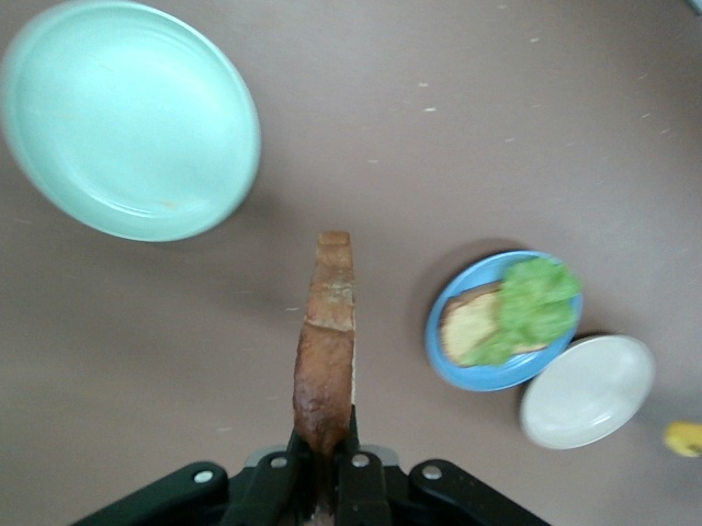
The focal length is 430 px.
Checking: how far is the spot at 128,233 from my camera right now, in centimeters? 39.6cm
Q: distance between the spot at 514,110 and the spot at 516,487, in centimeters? 55.9cm
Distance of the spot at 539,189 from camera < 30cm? nope
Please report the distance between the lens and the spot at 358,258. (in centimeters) 47.0cm
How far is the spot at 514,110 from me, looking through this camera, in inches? 17.1in
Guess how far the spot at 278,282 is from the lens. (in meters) 0.468m
